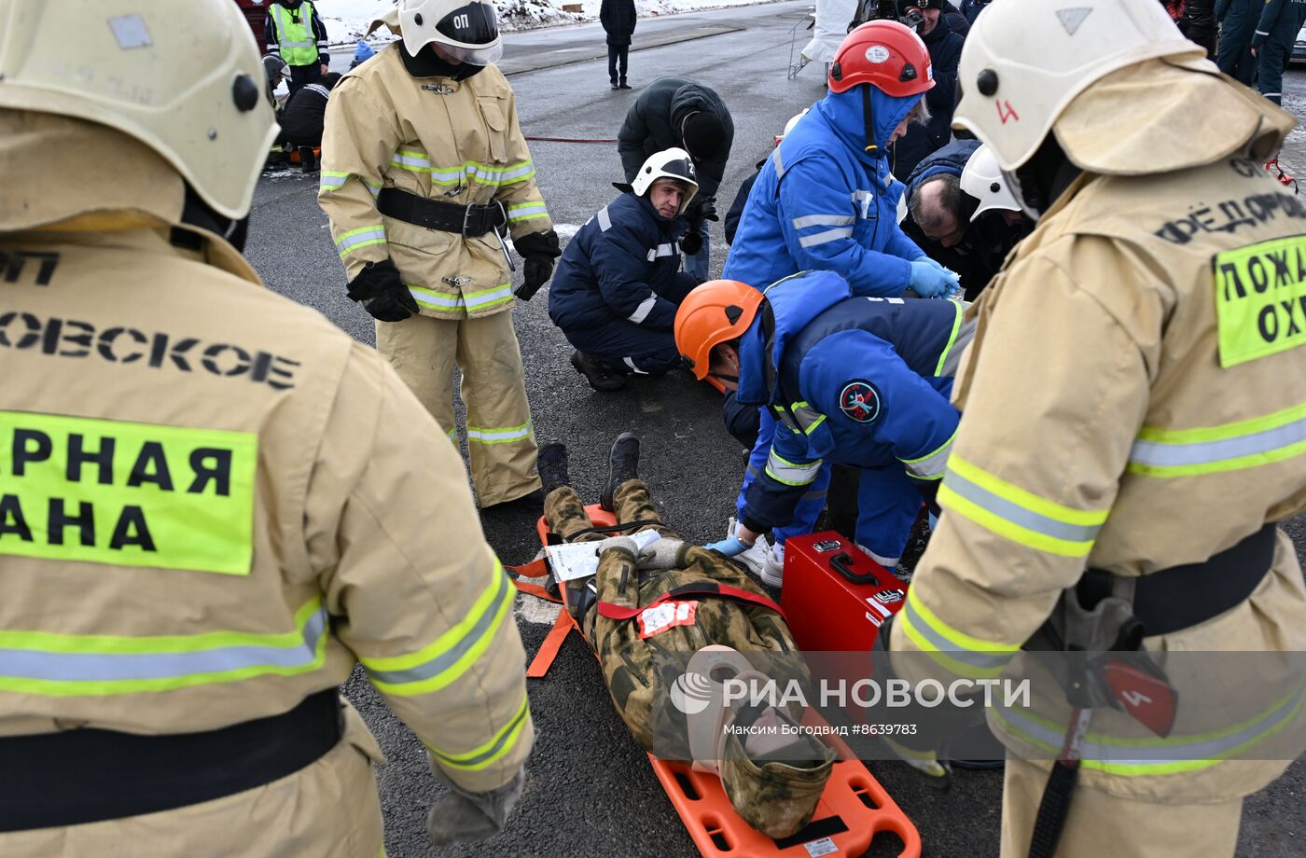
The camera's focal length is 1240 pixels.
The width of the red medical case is 0.3 m.
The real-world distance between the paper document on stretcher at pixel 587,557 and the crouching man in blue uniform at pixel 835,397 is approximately 0.8 m.
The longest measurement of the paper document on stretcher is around 0.3 m.
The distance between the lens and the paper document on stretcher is 3.3 m.
